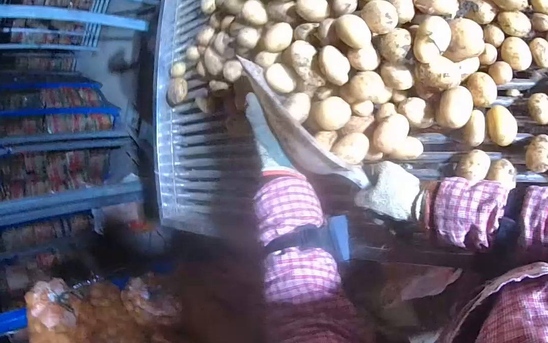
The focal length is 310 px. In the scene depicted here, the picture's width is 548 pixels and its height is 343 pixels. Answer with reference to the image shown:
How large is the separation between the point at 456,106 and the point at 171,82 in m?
0.746

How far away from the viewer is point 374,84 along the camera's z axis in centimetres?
42.7

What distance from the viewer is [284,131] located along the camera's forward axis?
1.418 ft

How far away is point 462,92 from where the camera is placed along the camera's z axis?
376 mm

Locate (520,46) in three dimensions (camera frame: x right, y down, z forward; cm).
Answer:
(36.0, -20.1, 32.8)

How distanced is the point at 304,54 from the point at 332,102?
0.289 ft

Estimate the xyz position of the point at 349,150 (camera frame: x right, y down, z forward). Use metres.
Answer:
(0.113, -0.031, 0.456)

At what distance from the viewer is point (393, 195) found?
37.9cm

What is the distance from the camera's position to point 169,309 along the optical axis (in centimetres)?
107.0

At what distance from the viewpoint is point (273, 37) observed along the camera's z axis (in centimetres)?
49.9

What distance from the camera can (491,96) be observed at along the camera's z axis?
1.207ft

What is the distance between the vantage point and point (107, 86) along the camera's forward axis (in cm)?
284.6

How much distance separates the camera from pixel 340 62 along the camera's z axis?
426mm

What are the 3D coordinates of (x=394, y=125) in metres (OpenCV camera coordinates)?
(0.176, -0.070, 0.429)

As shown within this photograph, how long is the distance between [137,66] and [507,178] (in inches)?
120.07

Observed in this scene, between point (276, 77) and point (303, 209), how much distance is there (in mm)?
230
